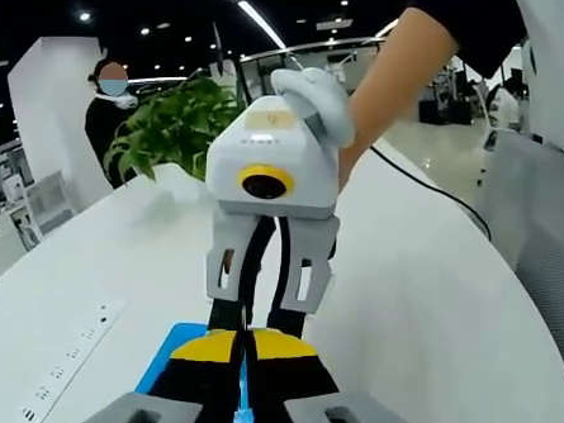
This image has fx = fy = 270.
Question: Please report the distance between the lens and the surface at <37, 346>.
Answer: The surface at <37, 346> sits about 9.5 inches away.

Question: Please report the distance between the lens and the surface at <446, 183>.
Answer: The surface at <446, 183> sits about 99.2 inches away.

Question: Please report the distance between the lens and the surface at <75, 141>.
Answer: The surface at <75, 141> sits about 87.8 inches away.

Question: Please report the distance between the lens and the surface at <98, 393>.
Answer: The surface at <98, 393> sits about 7.7 inches away.

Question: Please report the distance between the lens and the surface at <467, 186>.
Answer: The surface at <467, 186> sits about 92.2 inches away.

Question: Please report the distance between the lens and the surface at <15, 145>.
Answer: The surface at <15, 145> sits about 128.0 inches away.

